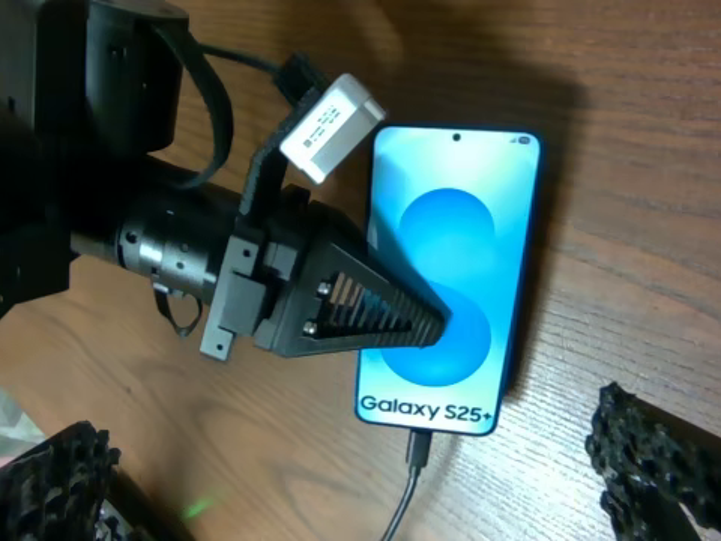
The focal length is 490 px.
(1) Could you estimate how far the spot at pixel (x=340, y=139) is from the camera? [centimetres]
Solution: Roughly 19.7 centimetres from the viewpoint.
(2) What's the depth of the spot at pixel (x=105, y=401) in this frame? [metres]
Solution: Its depth is about 0.563 metres.
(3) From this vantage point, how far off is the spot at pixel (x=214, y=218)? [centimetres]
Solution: I'd estimate 21.9 centimetres.
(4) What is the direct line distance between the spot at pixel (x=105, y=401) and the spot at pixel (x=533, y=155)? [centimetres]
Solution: Roughly 55.4 centimetres.
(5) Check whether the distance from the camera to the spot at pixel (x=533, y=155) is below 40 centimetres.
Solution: yes
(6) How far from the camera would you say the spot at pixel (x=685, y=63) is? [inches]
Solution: 8.1 inches.
